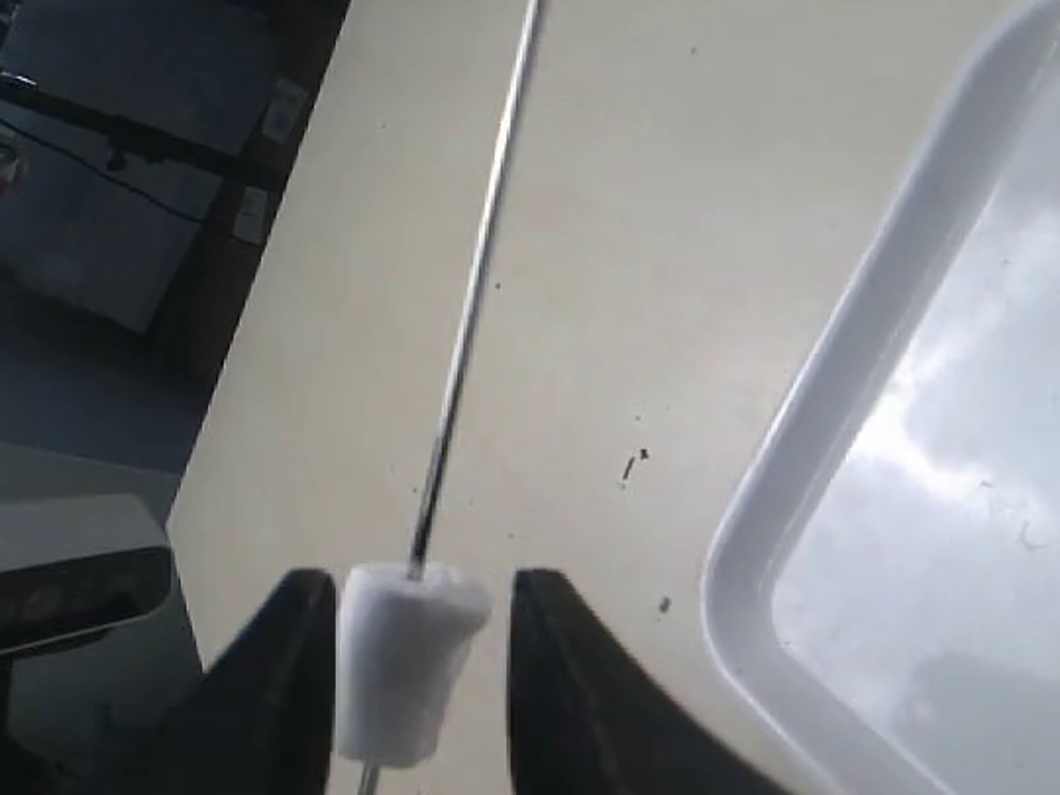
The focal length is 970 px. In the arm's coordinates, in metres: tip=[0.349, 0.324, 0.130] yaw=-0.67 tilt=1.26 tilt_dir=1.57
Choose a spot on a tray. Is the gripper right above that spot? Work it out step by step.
Tray: pixel (884, 587)
Going straight down, the gripper lands at: (429, 638)
Gap right in the picture ≈ -0.039 m (measured in the arm's xy plane; from this camera angle, the point appears right of the landing spot)
Gap up in the picture ≈ 0.037 m
Picture right, in the arm's axes = (cos(yaw), sin(yaw)) = (cos(-0.67), sin(-0.67)) = (0.784, -0.621)
Picture up, in the arm's axes = (-sin(yaw), cos(yaw)) = (0.621, 0.784)
Move = gap right * picture right + gap up * picture up = -0.039 * (0.784, -0.621) + 0.037 * (0.621, 0.784) = (-0.008, 0.053) m
Target = tip + move = (0.349, 0.324) + (-0.008, 0.053) = (0.341, 0.377) m
Length of the move = sqrt((-0.008)^2 + 0.053^2) = 0.054 m
Lined up (within 0.02 m)? 0.054 >= 0.02, so no
